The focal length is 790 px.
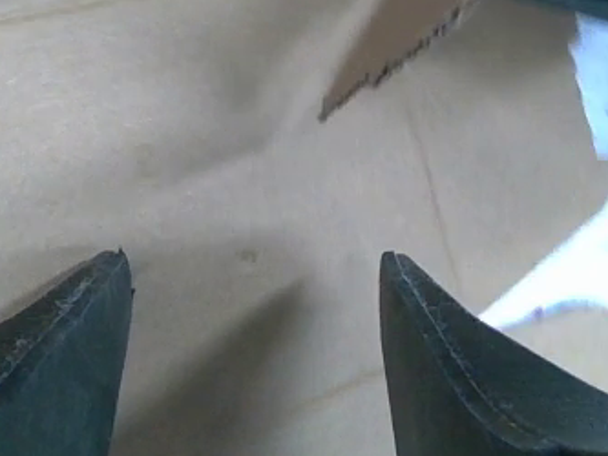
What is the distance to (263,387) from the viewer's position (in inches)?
6.53

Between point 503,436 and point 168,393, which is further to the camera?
point 168,393

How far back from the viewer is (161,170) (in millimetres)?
157

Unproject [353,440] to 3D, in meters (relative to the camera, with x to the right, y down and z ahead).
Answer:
(0.010, 0.046, 0.174)

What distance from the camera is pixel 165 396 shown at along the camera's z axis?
0.518ft

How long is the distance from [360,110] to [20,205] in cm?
7.4

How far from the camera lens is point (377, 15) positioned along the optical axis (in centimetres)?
16.8

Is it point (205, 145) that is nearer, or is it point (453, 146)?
point (205, 145)

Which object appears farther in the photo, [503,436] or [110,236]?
[110,236]

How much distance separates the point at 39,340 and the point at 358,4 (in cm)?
10.7

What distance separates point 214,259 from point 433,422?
74 millimetres

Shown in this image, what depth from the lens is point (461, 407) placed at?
0.272ft

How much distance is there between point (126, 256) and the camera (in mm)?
155

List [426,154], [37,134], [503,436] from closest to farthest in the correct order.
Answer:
1. [503,436]
2. [37,134]
3. [426,154]

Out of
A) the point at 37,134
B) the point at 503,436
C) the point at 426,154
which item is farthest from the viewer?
the point at 426,154

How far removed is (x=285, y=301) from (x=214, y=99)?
45mm

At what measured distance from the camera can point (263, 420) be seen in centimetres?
16.6

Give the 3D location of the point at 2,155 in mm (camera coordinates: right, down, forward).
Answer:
(-56, -13, 145)

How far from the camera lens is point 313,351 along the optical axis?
0.17 metres

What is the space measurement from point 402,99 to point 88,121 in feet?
0.23

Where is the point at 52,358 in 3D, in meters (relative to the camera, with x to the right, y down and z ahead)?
(-0.031, 0.016, 0.098)

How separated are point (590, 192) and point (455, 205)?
0.04 m

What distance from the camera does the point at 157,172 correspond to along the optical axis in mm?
156
